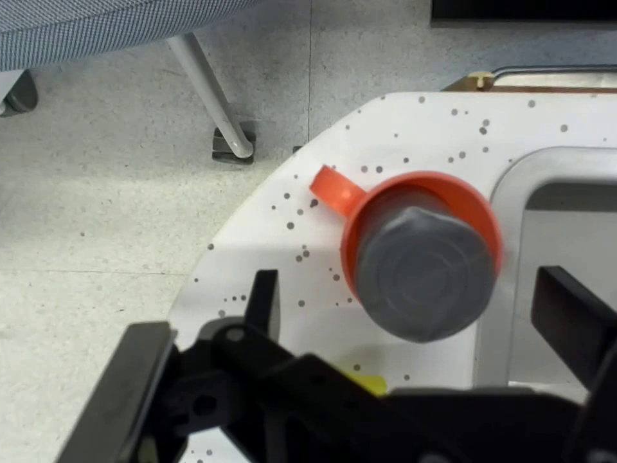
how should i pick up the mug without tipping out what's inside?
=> hold it by the handle and keep it upright so the grey thing doesn't fall out.
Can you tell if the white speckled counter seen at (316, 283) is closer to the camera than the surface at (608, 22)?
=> Yes
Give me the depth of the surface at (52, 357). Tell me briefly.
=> It's 84.3cm away.
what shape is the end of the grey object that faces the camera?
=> it's round, like a flat disc.
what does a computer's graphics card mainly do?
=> it handles drawing images and video for the screen.
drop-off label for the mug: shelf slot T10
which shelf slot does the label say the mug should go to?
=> slot T10
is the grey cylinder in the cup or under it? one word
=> in
